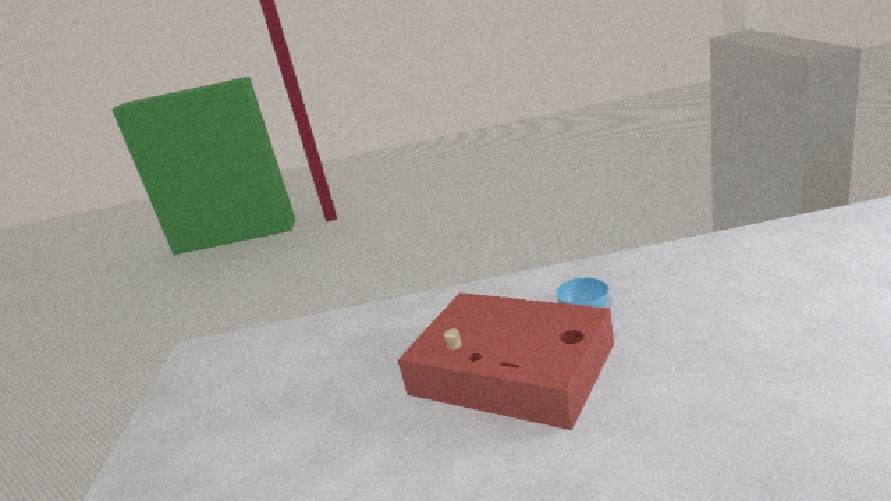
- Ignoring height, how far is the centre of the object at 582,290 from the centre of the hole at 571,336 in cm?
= 12.1
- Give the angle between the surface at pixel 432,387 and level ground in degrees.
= 90
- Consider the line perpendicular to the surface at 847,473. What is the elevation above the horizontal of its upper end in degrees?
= 90
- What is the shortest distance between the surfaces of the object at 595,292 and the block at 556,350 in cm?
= 3.1
